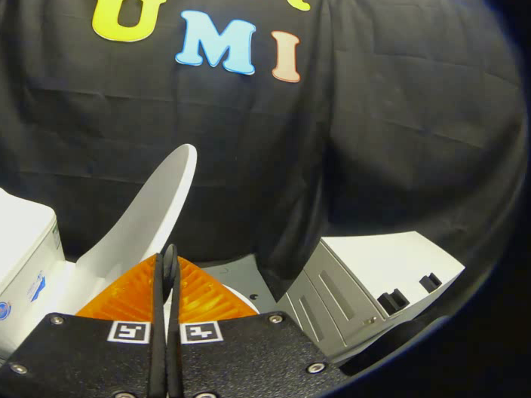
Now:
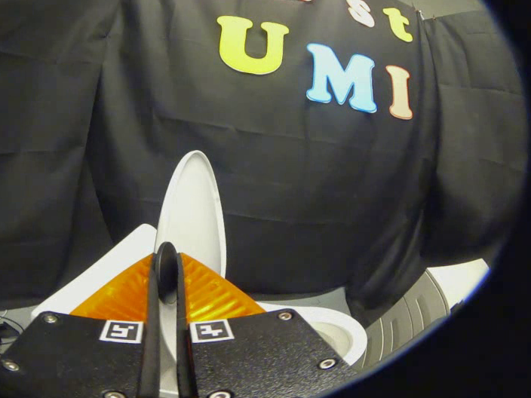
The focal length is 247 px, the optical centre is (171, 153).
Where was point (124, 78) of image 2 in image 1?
[0, 55]
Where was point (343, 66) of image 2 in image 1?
[219, 31]
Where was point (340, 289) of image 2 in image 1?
[250, 257]
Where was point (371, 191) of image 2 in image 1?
[254, 152]
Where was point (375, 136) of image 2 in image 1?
[254, 97]
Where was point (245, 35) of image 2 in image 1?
[120, 6]
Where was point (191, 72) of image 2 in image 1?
[60, 44]
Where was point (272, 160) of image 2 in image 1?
[139, 125]
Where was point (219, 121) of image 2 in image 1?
[84, 89]
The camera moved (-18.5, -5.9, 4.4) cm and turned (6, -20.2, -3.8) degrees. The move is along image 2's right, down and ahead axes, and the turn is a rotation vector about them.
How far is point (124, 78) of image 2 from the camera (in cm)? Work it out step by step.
Match in image 1: (0, 55)
Lens distortion: too large to triangulate
Depth by eye ≈ 104.4 cm
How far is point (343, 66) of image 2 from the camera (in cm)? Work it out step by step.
Match in image 1: (219, 31)
Lens distortion: too large to triangulate
Depth by eye ≈ 88.7 cm
